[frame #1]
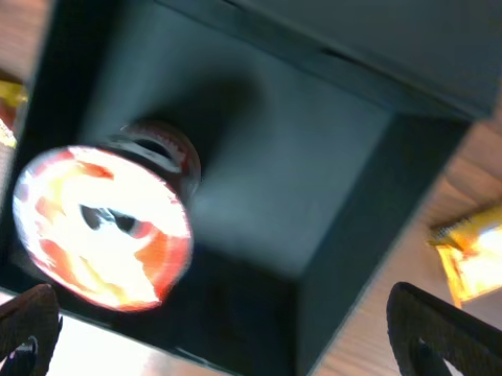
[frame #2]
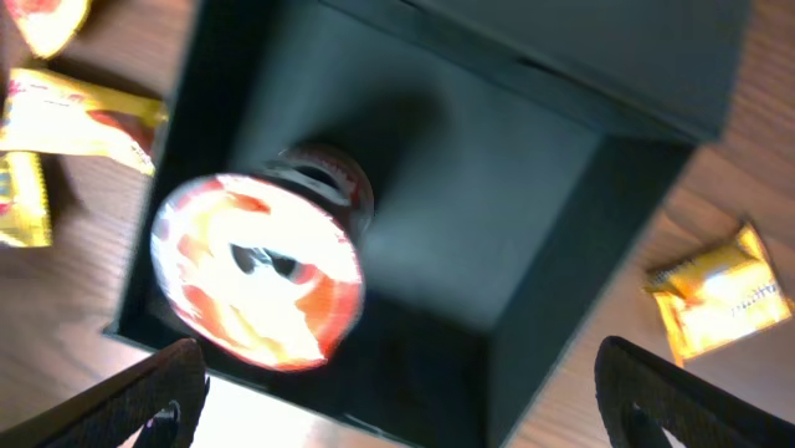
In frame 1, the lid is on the left.
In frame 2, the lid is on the left.
